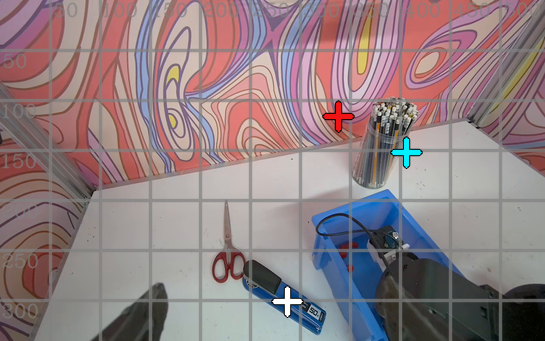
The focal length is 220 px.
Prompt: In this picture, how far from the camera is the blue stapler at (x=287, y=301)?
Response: 13.4 in

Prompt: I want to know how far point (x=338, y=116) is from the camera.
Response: 24.7 in

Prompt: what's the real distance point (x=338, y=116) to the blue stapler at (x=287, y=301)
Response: 18.6 in

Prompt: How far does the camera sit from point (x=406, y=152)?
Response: 24.2 in

